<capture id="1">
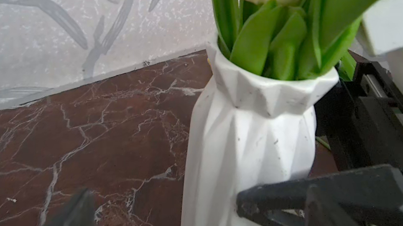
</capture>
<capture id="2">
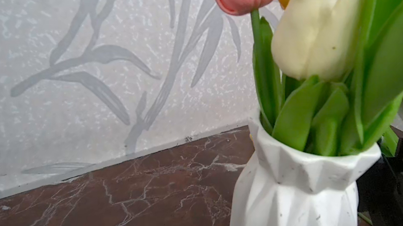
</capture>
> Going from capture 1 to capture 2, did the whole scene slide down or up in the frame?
down
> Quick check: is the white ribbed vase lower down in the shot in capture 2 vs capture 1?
yes
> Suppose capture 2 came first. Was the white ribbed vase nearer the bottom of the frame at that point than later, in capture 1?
yes
